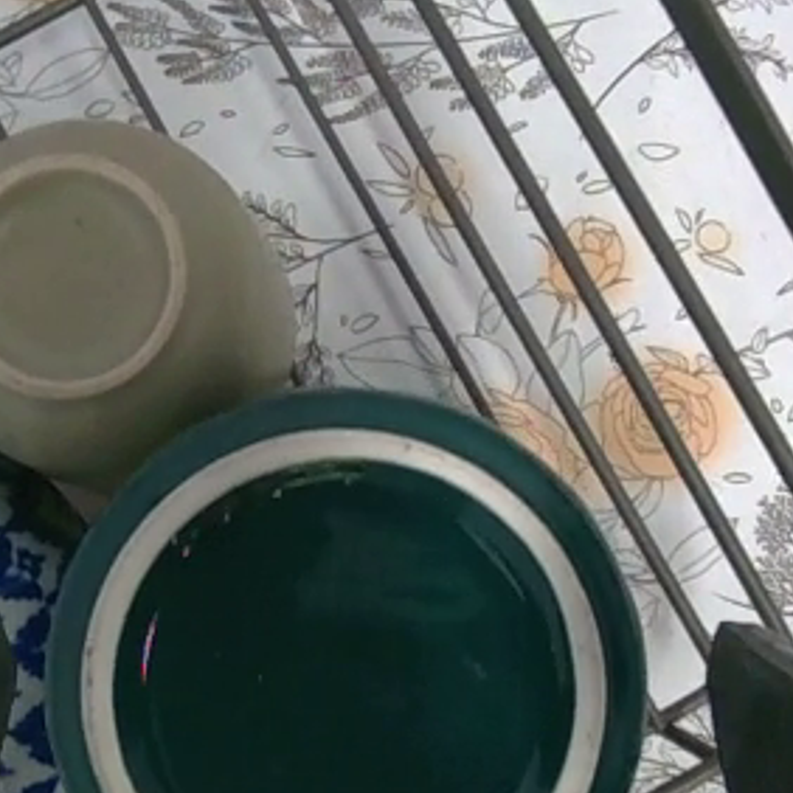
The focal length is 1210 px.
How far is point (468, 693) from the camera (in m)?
0.16
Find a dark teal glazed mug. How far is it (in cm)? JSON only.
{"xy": [344, 681], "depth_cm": 15.9}
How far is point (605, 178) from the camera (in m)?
0.27
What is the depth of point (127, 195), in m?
0.20
